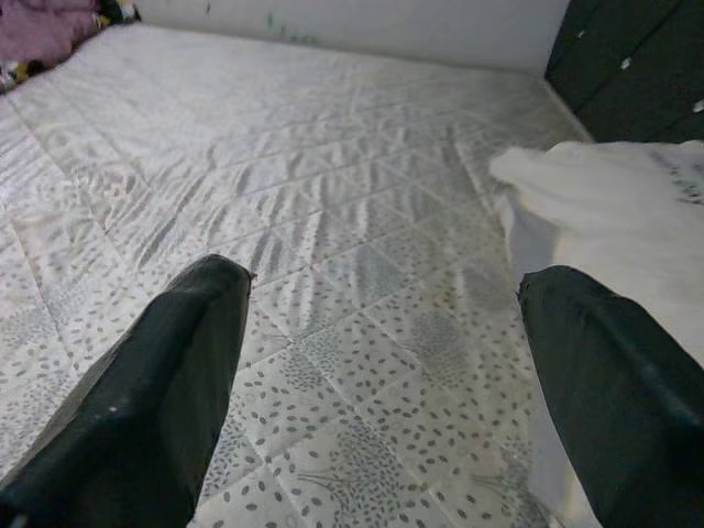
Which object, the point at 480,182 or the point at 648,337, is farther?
the point at 480,182

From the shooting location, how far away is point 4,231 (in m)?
0.58

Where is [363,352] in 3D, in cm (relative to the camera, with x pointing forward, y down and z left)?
(48.8, 10.0, -1.1)

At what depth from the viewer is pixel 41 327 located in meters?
0.47

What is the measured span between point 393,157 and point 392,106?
0.837ft

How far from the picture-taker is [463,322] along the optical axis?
0.54m

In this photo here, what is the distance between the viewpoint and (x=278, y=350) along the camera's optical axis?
0.48m

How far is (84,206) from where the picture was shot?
637 millimetres

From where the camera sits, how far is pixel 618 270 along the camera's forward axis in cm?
42.4

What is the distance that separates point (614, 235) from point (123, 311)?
0.53 m

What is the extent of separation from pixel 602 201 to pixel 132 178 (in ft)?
2.17

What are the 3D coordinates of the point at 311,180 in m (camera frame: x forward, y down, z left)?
(0.747, -0.133, 0.070)

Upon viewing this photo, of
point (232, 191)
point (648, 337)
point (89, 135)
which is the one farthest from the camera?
point (89, 135)

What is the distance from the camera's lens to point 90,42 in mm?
1158

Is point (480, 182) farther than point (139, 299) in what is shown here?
Yes

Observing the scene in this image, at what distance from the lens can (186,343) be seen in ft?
0.22

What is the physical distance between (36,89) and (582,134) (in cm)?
117.5

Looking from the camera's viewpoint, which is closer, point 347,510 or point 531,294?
point 531,294

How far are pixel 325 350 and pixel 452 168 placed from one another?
19.46 inches

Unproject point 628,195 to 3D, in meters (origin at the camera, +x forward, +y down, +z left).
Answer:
(0.494, -0.072, -0.304)

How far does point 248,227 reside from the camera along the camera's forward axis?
635mm

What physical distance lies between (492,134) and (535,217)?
0.48 meters

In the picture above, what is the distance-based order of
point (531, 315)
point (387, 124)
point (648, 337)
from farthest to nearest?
point (387, 124) > point (531, 315) > point (648, 337)
